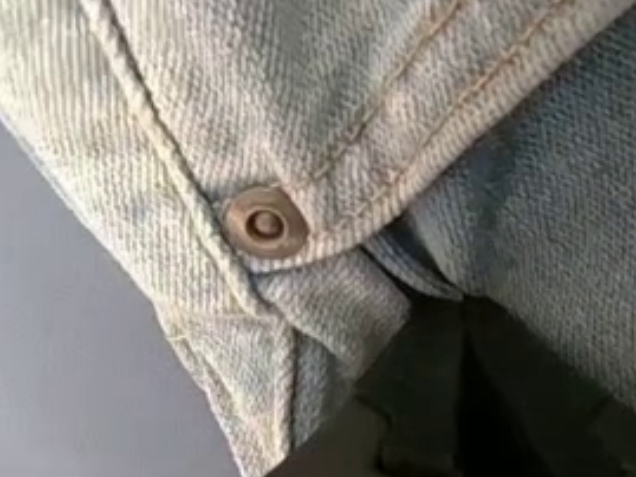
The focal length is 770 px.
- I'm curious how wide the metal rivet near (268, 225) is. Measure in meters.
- Around 0.010 meters, I'd say.
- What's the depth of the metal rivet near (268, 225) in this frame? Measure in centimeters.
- Somewhere near 9.9 centimeters.
